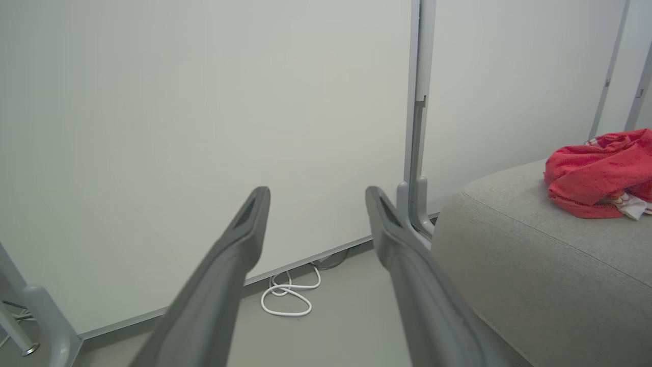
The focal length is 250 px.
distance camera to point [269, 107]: 565 mm
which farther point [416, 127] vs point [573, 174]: Point [416, 127]
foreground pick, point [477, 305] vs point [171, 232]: Point [477, 305]
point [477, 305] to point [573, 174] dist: 293 mm
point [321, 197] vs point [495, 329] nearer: Point [495, 329]
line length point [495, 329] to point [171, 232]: 701 mm
